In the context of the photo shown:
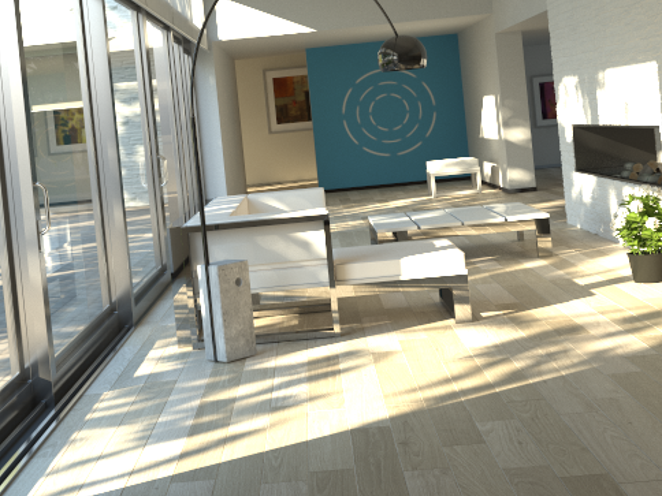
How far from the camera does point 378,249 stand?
22.6 ft

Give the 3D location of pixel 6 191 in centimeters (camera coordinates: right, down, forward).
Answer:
(-143, -24, 525)

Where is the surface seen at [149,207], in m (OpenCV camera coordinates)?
(-1.30, -0.29, 8.66)

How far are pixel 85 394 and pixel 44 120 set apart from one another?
1340 mm

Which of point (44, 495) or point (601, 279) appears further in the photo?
point (601, 279)

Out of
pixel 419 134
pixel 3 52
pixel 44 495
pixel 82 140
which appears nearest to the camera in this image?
pixel 44 495

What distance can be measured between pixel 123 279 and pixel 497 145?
29.7 feet

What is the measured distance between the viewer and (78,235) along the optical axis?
6419 millimetres

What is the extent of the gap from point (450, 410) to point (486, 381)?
462mm

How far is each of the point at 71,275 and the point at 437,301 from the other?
2222mm

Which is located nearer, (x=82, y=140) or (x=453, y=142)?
(x=82, y=140)

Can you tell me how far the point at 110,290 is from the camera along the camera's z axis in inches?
283

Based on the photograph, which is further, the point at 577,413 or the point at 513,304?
the point at 513,304

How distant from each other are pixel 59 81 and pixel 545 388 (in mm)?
2987

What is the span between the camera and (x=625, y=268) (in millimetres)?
7876

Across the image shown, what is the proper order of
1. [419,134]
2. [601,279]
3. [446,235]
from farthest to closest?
1. [419,134]
2. [446,235]
3. [601,279]

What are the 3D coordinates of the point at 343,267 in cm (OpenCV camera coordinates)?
(7, 10, 640)

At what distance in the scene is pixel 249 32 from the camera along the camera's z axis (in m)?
14.6

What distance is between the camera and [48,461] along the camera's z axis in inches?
173

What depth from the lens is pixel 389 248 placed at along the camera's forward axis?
690 centimetres

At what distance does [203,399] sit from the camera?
17.0 feet

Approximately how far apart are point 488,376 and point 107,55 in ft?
10.5

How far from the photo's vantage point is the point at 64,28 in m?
6.49
